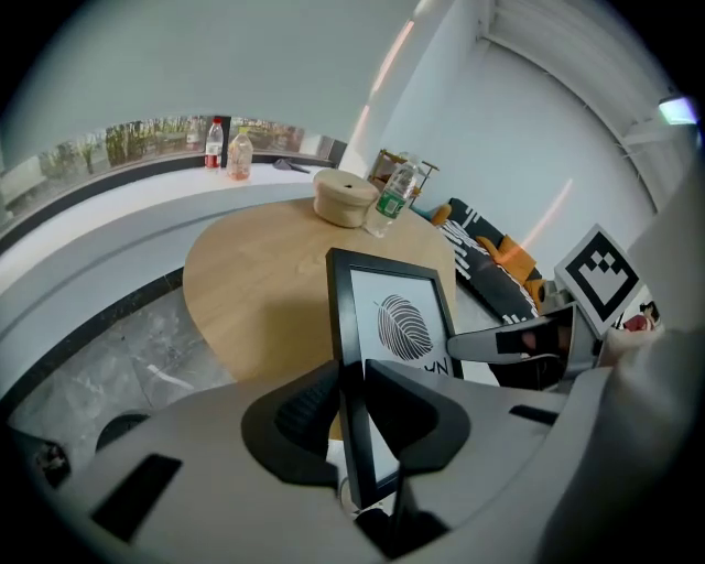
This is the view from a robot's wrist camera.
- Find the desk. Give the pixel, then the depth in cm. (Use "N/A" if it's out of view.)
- x=255, y=296, 20.7cm
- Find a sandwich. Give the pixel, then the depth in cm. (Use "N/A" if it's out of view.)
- N/A
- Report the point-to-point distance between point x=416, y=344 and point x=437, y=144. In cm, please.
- 264.6cm
